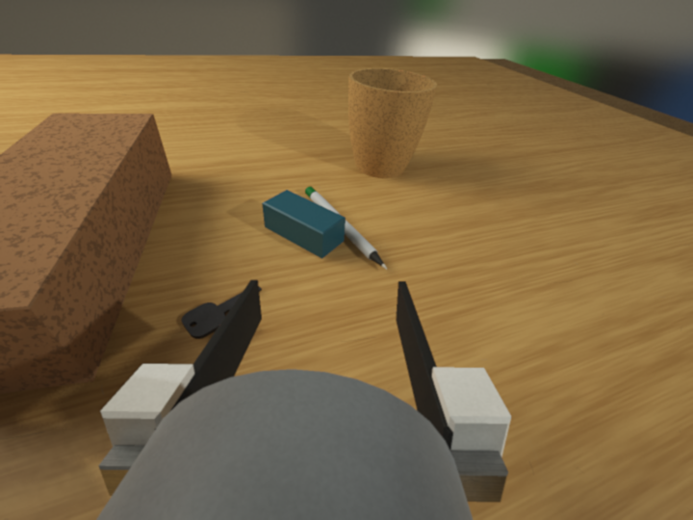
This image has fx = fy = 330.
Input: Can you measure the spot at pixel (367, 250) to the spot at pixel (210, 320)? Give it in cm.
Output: About 12.2 cm
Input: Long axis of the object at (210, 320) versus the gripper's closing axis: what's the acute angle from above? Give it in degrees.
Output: About 45 degrees
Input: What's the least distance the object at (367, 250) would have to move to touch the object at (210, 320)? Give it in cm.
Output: About 8.3 cm
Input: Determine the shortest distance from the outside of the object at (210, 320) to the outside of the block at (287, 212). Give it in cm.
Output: About 5.1 cm
